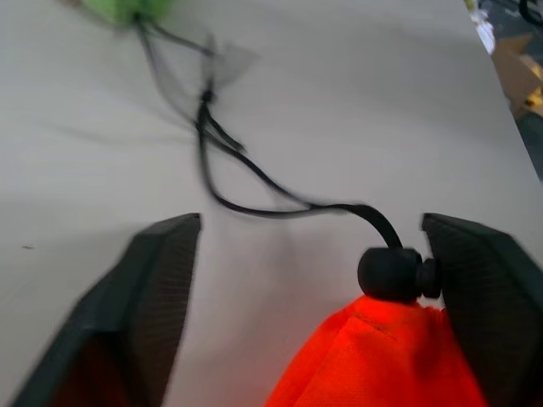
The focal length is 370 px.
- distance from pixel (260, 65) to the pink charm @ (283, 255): no pink charm visible
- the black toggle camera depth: 9 centimeters
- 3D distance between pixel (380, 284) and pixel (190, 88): 11 centimeters
